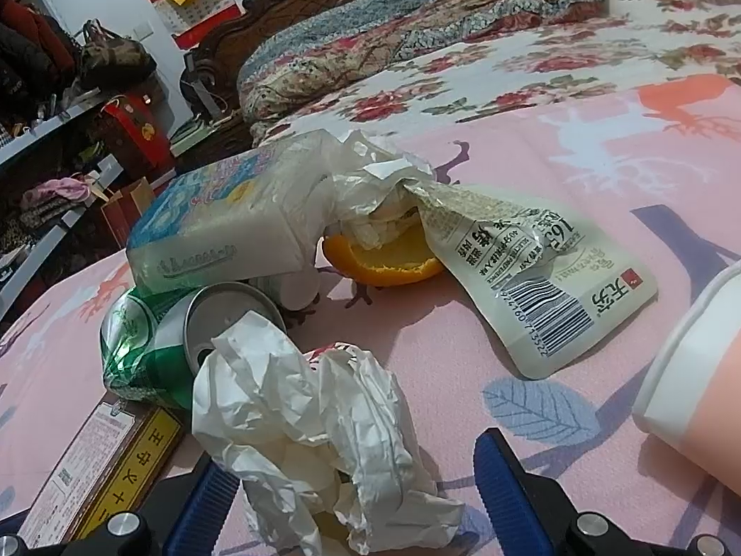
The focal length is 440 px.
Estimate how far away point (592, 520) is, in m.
0.072
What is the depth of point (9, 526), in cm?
20.4
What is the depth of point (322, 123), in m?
0.927
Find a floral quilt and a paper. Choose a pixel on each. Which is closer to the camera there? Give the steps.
Floral quilt: pixel (653, 36), depth ≈ 65.3 cm
Paper: pixel (318, 436), depth ≈ 10.0 cm
Depths: 10.0 < 65.3
Closer to the camera: paper
